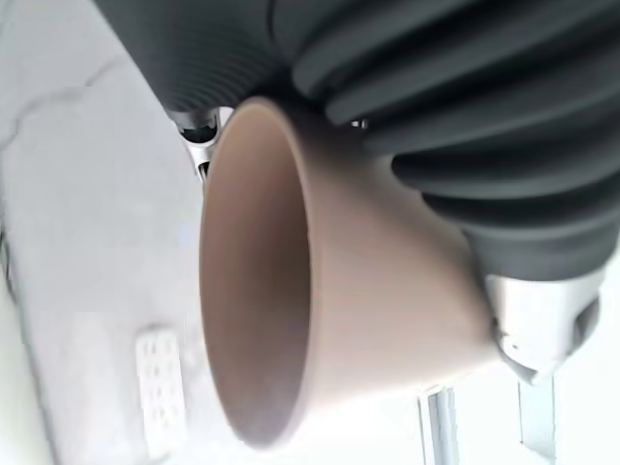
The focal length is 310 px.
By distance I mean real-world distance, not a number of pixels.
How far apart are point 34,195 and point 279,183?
55.6cm

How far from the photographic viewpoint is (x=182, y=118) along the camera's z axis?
99 millimetres

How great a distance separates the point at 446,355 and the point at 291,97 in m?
0.074

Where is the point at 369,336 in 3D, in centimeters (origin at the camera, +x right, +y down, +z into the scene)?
(1.3, 2.3, 6.7)

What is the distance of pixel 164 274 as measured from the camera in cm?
58.0

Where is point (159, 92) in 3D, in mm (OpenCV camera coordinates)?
(-39, -36, 84)

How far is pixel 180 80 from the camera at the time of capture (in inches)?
3.08

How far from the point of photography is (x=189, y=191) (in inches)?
23.53

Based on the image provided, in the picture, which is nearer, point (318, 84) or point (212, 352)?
point (318, 84)

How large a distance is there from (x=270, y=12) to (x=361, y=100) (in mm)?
21

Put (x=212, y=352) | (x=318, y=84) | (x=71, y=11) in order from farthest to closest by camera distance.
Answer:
1. (x=71, y=11)
2. (x=212, y=352)
3. (x=318, y=84)

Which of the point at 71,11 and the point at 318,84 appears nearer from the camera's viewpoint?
the point at 318,84

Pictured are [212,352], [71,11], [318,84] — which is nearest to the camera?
[318,84]

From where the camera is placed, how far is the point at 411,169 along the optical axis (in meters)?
0.063

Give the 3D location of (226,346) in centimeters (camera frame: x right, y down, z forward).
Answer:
(-3.2, 4.4, 11.9)

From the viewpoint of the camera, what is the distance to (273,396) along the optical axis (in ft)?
0.343

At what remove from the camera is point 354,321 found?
6.5 cm

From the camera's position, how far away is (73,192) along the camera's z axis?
1.690 feet

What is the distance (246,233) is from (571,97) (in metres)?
0.105

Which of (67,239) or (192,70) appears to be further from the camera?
(67,239)

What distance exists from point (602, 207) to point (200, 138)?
11.6 centimetres

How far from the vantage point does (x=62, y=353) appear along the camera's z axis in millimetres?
508

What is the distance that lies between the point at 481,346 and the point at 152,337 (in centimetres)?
59.9
